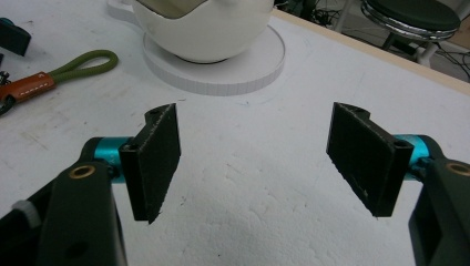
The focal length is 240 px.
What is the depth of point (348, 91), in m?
0.270
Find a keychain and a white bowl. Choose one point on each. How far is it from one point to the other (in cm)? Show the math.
Keychain: pixel (18, 91), depth ≈ 19.9 cm
White bowl: pixel (204, 30), depth ≈ 19.5 cm
Offset in the image plane ≈ 16.3 cm
Depth offset = 19.9 − 19.5 = 0.4 cm
Total distance = √(offset in the image plane² + depth offset²) = √(16.3² + 0.4²) = 16.3 cm
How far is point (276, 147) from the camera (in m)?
0.207
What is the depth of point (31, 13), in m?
0.300
